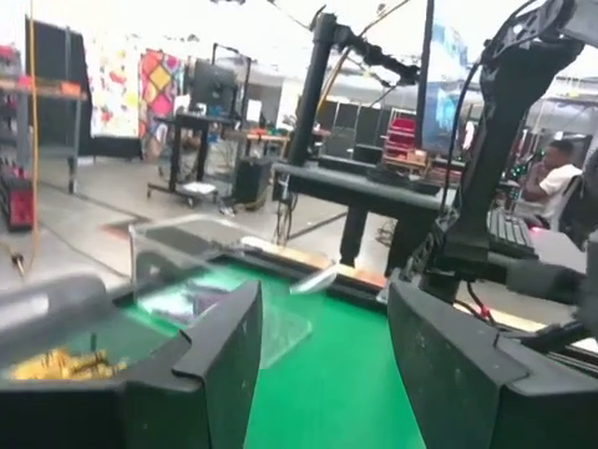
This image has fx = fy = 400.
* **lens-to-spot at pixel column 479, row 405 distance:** 7 centimetres
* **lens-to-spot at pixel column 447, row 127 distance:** 107 centimetres
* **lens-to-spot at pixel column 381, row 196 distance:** 96 centimetres
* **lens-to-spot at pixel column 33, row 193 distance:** 293 centimetres
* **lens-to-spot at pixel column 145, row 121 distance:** 573 centimetres
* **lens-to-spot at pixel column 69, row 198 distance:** 392 centimetres
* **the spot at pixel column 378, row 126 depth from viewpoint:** 576 centimetres
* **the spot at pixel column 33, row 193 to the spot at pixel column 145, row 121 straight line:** 307 centimetres
